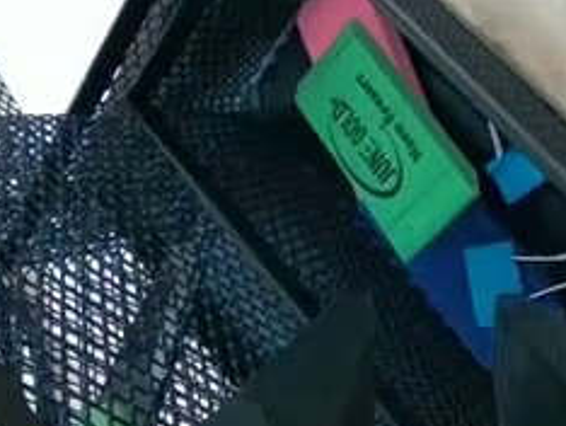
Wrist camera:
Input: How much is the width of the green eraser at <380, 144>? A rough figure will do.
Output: 0.02 meters
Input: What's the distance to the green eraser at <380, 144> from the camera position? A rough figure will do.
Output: 0.15 meters
